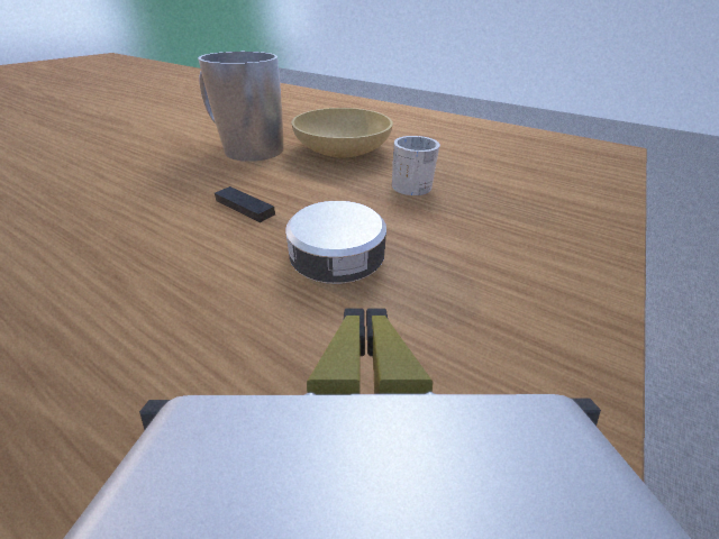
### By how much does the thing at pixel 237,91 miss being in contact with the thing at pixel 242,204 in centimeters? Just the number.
9.7

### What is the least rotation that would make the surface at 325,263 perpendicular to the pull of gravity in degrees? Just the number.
90

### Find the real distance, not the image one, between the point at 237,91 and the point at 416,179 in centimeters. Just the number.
24.0

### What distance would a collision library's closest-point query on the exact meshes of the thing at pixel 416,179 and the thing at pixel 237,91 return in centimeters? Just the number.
17.3

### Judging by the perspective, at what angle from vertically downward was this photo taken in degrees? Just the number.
51

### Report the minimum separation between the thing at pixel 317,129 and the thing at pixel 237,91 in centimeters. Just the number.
1.4

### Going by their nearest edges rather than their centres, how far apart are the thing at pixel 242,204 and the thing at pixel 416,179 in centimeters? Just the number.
14.5

